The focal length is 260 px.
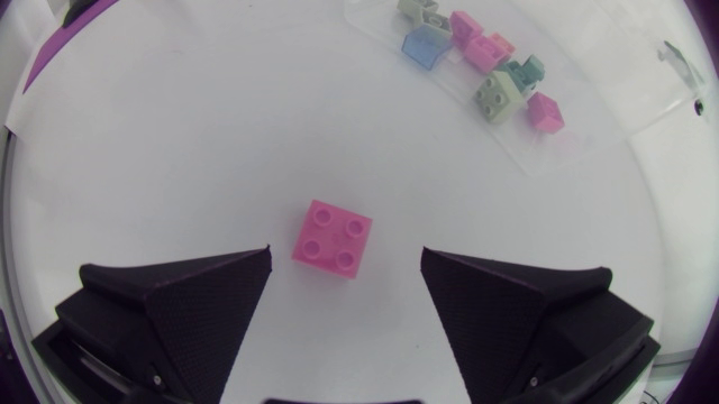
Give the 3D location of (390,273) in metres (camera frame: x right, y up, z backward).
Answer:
(0.023, -0.047, -0.135)

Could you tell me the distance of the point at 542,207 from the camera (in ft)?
0.548

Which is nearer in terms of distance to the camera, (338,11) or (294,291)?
(294,291)

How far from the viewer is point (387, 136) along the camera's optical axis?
0.165 m

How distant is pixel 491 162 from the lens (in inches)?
6.76

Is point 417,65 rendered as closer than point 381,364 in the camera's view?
No

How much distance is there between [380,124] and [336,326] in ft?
0.420

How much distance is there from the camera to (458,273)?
0.075m

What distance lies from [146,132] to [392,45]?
0.216 m

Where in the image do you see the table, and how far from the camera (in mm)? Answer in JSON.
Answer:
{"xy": [169, 157], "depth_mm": 138}

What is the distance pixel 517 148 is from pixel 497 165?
36mm

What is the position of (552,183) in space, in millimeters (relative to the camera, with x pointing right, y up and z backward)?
(183, 5, -178)

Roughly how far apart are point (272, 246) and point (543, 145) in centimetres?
24.6

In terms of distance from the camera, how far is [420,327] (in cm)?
12.6

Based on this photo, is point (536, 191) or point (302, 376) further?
point (536, 191)

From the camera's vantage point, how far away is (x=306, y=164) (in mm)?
150

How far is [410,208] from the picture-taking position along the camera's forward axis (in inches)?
5.90

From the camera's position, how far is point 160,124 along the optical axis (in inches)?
5.71
